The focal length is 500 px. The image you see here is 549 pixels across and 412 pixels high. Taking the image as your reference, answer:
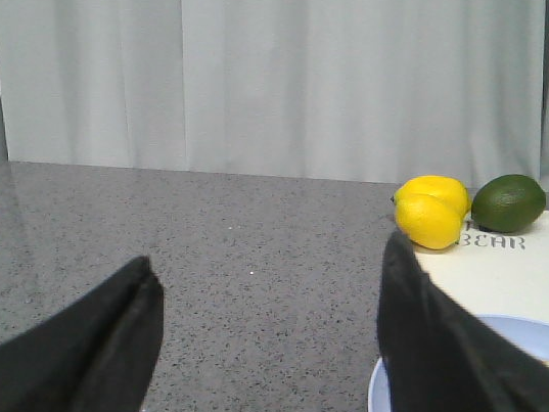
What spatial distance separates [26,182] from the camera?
2.383 ft

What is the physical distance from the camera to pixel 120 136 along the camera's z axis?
765 mm

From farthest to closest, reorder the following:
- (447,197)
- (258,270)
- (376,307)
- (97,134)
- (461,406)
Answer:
(97,134), (447,197), (258,270), (376,307), (461,406)

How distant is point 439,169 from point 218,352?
1.529 ft

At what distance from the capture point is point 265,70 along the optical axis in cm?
69.8

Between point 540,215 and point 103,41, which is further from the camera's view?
point 103,41

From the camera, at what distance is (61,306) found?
467mm

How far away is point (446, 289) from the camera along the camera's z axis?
1.635 feet

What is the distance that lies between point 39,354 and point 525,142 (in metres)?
0.742

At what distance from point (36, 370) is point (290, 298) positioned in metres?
0.420

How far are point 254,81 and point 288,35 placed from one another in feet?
0.260

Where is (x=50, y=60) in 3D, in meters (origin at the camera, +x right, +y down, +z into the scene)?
(-0.322, -0.209, 0.727)

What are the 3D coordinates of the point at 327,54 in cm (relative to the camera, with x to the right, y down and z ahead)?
(7.3, -20.8, 68.3)

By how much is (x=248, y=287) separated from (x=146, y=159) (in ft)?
1.185

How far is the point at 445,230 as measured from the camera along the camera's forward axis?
53.7 centimetres

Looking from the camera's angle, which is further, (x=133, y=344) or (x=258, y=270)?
(x=258, y=270)

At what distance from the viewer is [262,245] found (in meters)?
0.573

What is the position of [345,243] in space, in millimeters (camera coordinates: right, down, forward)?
(81, 43, 581)

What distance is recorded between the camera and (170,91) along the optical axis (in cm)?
72.5

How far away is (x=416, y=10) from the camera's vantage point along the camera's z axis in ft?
2.123

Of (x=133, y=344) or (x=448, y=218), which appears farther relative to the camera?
(x=448, y=218)

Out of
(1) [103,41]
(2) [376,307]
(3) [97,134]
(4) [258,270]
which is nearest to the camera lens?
(2) [376,307]

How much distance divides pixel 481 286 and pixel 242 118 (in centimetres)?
39.7
